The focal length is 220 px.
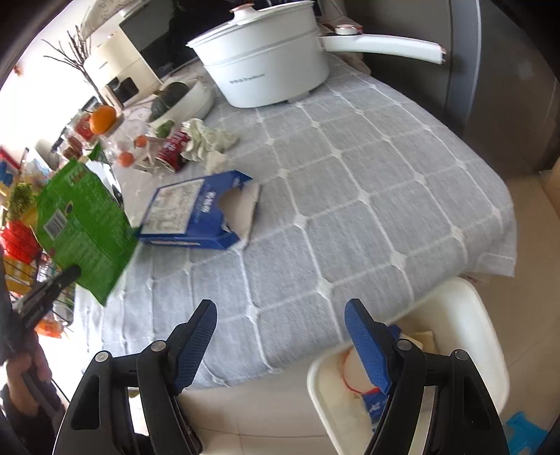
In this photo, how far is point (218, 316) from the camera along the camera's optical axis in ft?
0.67

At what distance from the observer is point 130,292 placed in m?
0.25

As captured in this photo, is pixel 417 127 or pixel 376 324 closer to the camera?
pixel 376 324

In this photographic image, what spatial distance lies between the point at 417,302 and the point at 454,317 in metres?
0.14

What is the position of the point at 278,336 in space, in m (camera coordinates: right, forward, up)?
(-0.003, 0.178, -0.079)

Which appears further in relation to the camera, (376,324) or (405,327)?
(405,327)

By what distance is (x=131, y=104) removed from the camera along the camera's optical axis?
0.44 meters

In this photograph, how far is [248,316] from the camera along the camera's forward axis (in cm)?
19.3

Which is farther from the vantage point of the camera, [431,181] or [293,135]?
[293,135]

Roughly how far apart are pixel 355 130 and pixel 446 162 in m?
0.12

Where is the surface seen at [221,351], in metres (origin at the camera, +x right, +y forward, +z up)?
(-0.058, 0.187, -0.102)

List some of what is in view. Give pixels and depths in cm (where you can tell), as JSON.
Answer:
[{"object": "red can", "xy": [172, 152], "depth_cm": 29.7}, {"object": "table", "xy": [350, 174], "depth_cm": 21.9}, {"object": "white bin", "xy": [461, 315]}]

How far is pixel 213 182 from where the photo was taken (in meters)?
0.24

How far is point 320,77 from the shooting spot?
0.29 metres

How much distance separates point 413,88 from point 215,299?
0.61 m

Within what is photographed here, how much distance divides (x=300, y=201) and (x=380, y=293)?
0.12 metres

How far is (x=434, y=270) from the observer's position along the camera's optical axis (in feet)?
0.51

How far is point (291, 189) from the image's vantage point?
0.773ft
